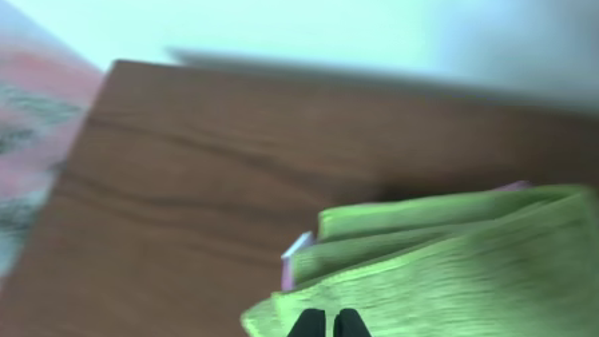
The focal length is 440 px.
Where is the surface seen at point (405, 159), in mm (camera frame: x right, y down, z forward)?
(80, -6, 321)

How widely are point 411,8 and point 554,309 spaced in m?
0.21

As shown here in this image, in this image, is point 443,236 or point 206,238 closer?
point 443,236

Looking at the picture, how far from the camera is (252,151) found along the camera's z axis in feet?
1.25

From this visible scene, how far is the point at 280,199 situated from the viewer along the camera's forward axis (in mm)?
350

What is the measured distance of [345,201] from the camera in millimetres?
328

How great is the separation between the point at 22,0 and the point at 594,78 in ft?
2.19

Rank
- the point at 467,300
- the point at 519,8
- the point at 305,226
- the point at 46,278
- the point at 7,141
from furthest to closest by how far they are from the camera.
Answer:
the point at 7,141 → the point at 46,278 → the point at 305,226 → the point at 519,8 → the point at 467,300

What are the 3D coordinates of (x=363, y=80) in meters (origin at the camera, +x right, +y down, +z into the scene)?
(0.059, -0.081, 0.400)

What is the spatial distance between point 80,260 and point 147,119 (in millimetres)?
147

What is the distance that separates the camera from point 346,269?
210 millimetres

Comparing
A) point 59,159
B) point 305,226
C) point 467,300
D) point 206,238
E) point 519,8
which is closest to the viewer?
point 467,300

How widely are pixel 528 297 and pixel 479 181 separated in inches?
5.01

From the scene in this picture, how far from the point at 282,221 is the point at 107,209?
0.18 m

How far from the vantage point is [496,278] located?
0.594ft

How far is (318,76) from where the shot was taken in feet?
1.41

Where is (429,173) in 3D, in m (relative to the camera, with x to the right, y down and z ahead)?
(0.095, 0.003, 0.310)

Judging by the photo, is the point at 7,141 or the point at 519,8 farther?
the point at 7,141

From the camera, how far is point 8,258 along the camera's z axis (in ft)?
2.19

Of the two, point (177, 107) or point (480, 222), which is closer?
point (480, 222)

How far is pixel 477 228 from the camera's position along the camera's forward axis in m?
0.19

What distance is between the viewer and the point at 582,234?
0.18m

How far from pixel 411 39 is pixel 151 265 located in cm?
28.1
